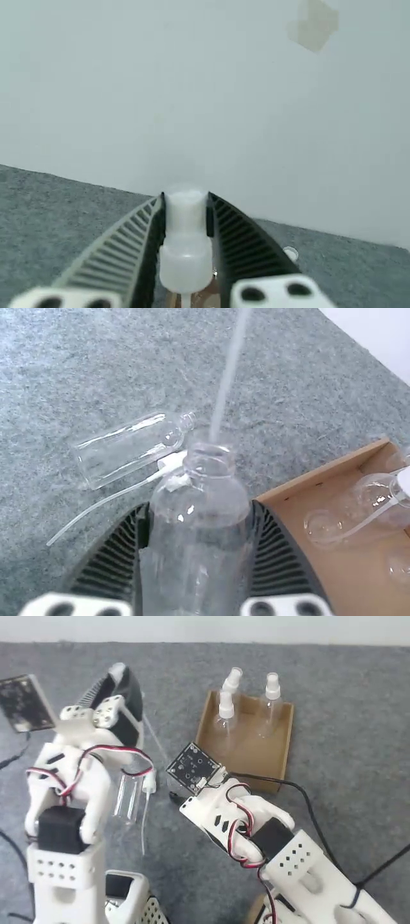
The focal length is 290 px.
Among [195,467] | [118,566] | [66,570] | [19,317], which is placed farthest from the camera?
[19,317]

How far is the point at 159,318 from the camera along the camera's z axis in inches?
14.33

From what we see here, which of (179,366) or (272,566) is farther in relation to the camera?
(179,366)

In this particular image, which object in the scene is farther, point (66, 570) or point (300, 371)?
point (300, 371)

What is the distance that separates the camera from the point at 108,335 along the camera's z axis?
1.111 ft

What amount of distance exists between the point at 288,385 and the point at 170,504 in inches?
10.65

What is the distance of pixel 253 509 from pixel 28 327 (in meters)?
0.340

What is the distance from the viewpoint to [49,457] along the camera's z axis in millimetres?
265

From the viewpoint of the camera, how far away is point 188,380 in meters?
0.331

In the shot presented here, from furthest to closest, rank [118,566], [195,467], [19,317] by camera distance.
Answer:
[19,317] > [195,467] > [118,566]

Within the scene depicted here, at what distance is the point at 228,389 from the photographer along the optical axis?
12.99 inches

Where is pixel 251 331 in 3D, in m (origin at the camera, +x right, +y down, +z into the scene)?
(0.054, -0.173, 0.381)

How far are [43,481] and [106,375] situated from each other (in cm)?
13.1

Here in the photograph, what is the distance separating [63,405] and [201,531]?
0.235m

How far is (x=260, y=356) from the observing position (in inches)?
14.32

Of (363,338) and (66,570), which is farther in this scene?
(363,338)

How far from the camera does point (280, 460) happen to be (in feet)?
0.994

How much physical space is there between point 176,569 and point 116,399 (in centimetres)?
22.2

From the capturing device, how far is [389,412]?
36.0cm

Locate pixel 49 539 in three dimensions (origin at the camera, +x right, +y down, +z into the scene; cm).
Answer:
(-12.9, 6.2, 23.3)

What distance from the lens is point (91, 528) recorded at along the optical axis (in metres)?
0.243

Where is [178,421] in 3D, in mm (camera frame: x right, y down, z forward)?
(-34, -43, 300)

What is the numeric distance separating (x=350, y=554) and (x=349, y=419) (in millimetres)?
159
